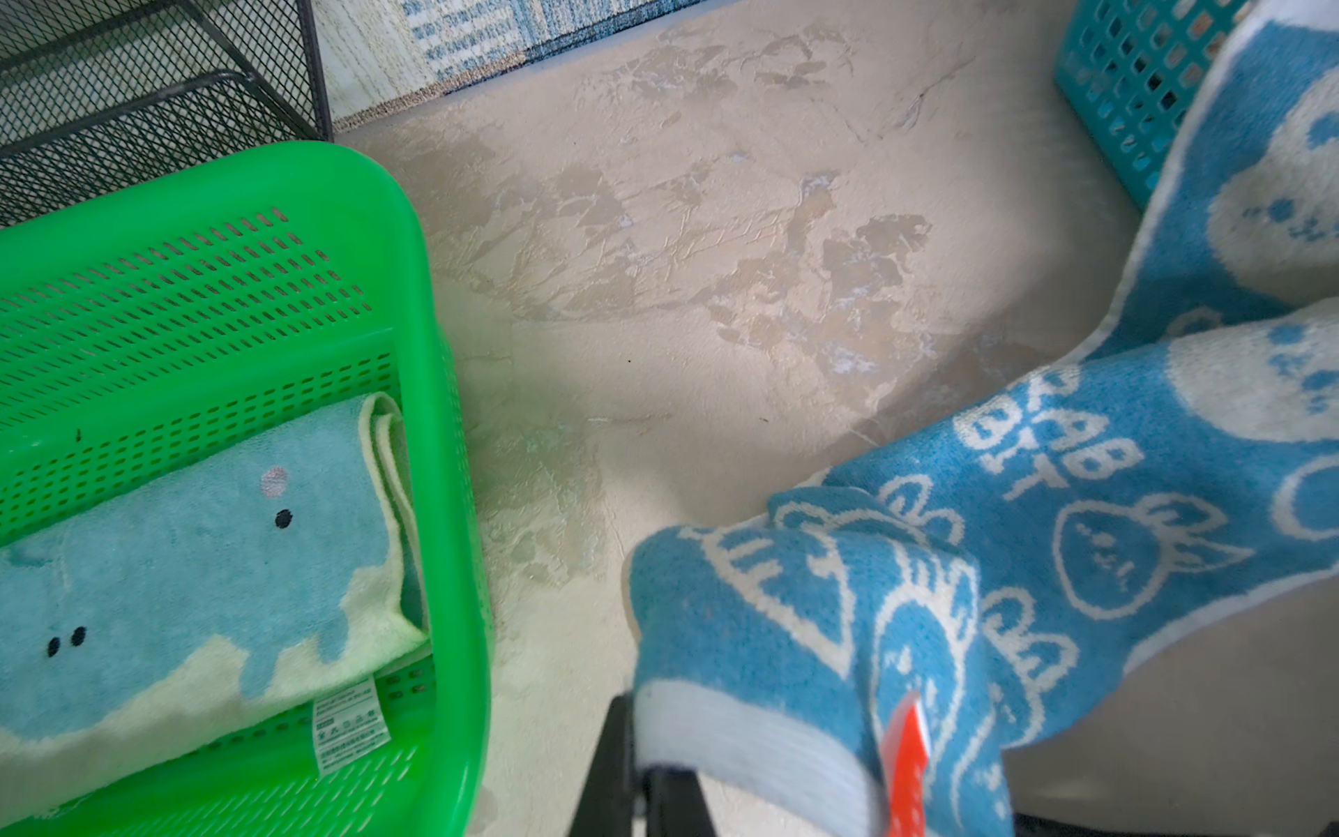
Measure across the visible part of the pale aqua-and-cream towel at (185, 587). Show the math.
Actual span ~ 12.7 cm
Edges: (142, 486), (245, 727)
Span in the image = sqrt((245 - 142)**2 + (727 - 486)**2) = 262 px
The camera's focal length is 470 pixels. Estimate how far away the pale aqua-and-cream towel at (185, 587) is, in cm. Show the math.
Depth = focal length * actual span / span in the image = 470 * 12.7 / 262 = 22.8 cm
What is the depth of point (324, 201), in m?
0.20
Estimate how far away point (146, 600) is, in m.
0.23
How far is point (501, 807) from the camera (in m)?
0.21
